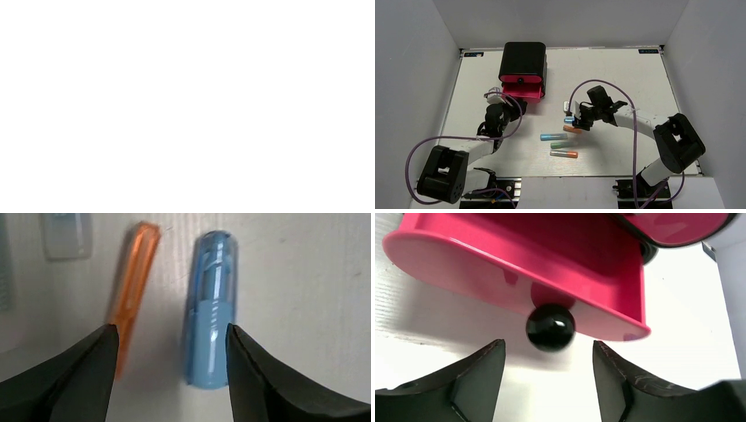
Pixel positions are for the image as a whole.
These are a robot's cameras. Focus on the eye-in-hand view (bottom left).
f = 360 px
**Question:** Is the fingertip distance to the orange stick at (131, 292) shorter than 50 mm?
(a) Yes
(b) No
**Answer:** (a)

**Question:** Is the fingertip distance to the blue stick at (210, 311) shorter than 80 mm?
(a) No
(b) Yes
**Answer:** (b)

